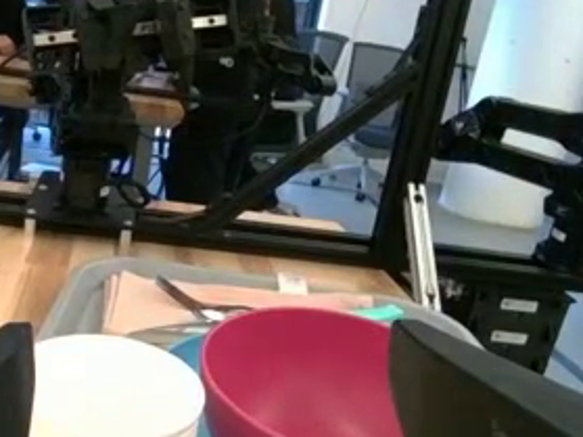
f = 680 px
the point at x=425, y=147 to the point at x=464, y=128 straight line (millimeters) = 338
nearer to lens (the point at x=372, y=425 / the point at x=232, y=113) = point at x=372, y=425
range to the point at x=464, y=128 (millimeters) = 1112
